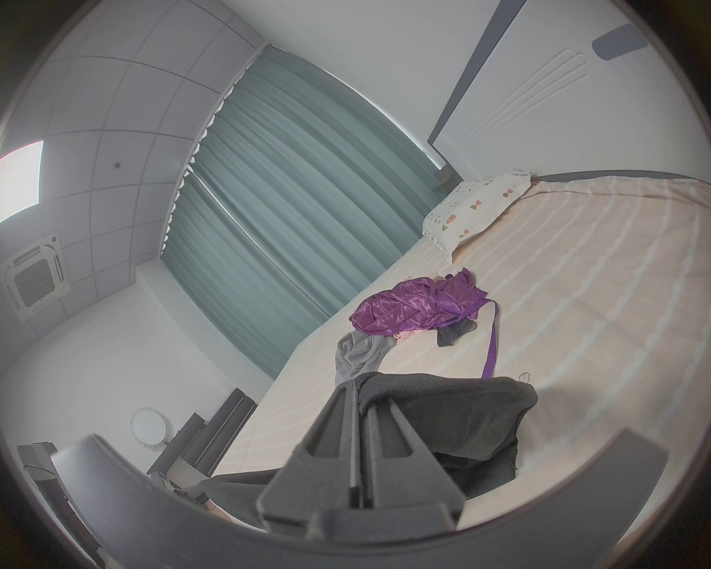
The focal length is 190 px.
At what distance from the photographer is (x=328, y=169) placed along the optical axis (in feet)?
4.885

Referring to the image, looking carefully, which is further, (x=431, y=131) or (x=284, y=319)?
(x=284, y=319)

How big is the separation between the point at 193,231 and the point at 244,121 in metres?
1.482

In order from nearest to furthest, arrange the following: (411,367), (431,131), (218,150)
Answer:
(411,367) → (431,131) → (218,150)

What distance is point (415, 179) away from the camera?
1.412 m

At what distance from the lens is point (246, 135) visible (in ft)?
4.738

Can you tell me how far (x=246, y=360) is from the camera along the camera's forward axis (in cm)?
255.5

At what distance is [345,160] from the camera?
1.441 meters

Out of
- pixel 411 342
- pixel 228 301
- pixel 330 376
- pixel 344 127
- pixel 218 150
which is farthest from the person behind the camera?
pixel 228 301

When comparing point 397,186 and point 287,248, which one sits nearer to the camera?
point 397,186

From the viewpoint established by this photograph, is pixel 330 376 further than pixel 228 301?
No

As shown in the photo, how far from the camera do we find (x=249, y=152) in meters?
1.511

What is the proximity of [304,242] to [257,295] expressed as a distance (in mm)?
931

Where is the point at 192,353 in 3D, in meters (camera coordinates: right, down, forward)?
(-2.329, 0.974, 2.143)

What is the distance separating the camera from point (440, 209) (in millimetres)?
988

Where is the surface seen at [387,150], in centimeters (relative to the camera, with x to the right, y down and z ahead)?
(26.4, -109.3, 135.8)

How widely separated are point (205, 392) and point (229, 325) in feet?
3.358

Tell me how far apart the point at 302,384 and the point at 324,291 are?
1149 millimetres

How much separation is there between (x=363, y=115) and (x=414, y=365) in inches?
70.97

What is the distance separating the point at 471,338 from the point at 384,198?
1435mm

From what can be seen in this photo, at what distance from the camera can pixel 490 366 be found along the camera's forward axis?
25.7 cm

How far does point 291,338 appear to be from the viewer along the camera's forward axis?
226.1 centimetres

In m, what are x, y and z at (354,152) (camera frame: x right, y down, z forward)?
(-0.007, -1.104, 1.403)
